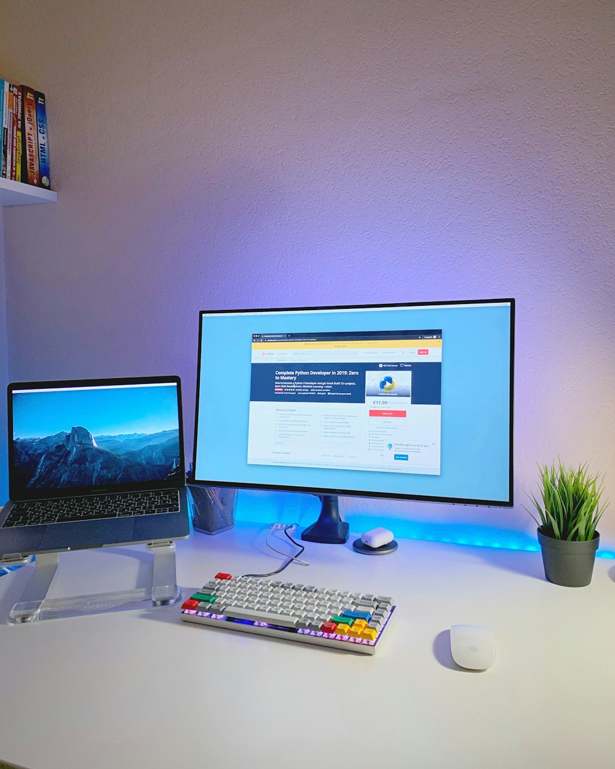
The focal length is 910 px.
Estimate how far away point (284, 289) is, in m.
1.973
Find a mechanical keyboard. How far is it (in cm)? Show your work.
Location: (291, 612)
Edges: (185, 601), (387, 624)
Size in pixels = sqrt((387 - 185)^2 + (624 - 601)^2) = 203 px
Actual size ≈ 32.2 cm
Depth = focal length * actual size / size in pixels = 910 * 32.2 / 203 = 144.3 cm
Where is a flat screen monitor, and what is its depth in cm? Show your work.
Location: (360, 403)
Edges: (198, 403), (512, 403)
Size in pixels = 512 - 198 = 314 px
Actual size ≈ 60.6 cm
Depth = focal length * actual size / size in pixels = 910 * 60.6 / 314 = 175.6 cm
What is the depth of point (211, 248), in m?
2.048
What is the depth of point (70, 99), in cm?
216.3
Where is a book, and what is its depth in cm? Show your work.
Location: (29, 138)
Edges: (26, 85), (31, 184)
Size in pixels = sqrt((31 - 26)^2 + (184 - 85)^2) = 99 px
Actual size ≈ 23.3 cm
Depth = focal length * actual size / size in pixels = 910 * 23.3 / 99 = 214.2 cm
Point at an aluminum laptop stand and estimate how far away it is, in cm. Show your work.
Location: (95, 601)
Edges: (13, 606), (176, 578)
Size in pixels = sqrt((176 - 13)^2 + (606 - 578)^2) = 165 px
Actual size ≈ 28.1 cm
Depth = focal length * actual size / size in pixels = 910 * 28.1 / 165 = 155.0 cm
